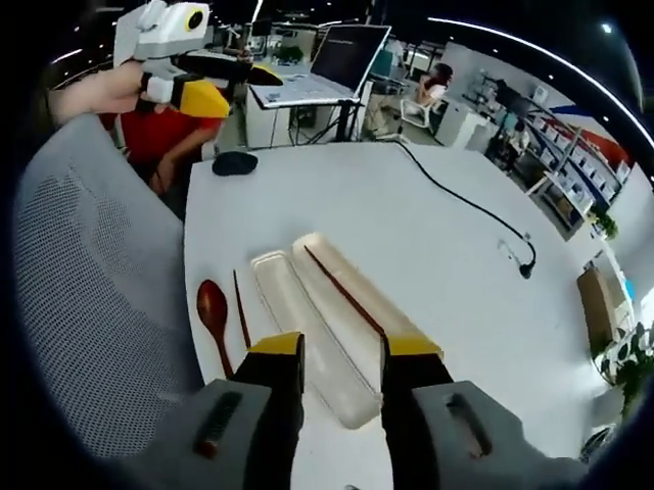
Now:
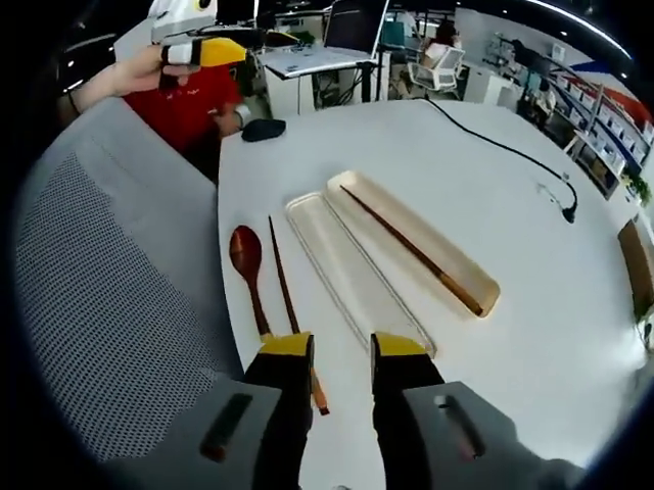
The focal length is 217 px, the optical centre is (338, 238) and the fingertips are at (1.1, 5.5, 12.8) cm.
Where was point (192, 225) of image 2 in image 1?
[159, 265]
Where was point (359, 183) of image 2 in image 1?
[321, 245]
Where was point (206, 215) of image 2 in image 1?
[173, 257]
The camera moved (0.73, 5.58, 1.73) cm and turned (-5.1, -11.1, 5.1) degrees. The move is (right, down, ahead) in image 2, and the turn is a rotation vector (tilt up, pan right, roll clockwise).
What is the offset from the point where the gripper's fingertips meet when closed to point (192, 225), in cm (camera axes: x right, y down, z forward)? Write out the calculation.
Match in image 1: (159, 265)
Lens distortion: too large to triangulate
Depth ≈ 24.1 cm
Right of the camera ≈ -19.4 cm
Down from the camera ≈ -1.8 cm
From the fingertips = (right, down, depth) − fingertips = (-19.4, -1.8, 24.1) − (1.1, 5.5, 12.8) = (-20.5, -7.3, 11.3) cm
Would the fingertips close on that exact spot? no
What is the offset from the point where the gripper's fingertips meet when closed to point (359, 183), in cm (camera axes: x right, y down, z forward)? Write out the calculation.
Match in image 1: (321, 245)
Lens distortion: small
With the camera's turn undone = (321, 245) rotated by (5.1, 11.1, -5.1) degrees = (363, 225)
Disparity in y = 225 − 183 = 42 px
Pixels from centre = 225 − 238 = -13 px
Depth = (focal length × move down − pixels from centre × move ahead) ÷ disparity = (217 × 5.58 − (-13) × 1.73) ÷ 42 = (1210.86 − (-22.49)) ÷ 42 = 1233.35 ÷ 42 = 29.4 cm
Right of the camera ≈ 2.9 cm
Down from the camera ≈ -7.7 cm
From the fingertips = (right, down, depth) − fingertips = (2.9, -7.7, 29.4) − (1.1, 5.5, 12.8) = (1.8, -13.2, 16.6) cm
Would the fingertips close on that exact spot? no
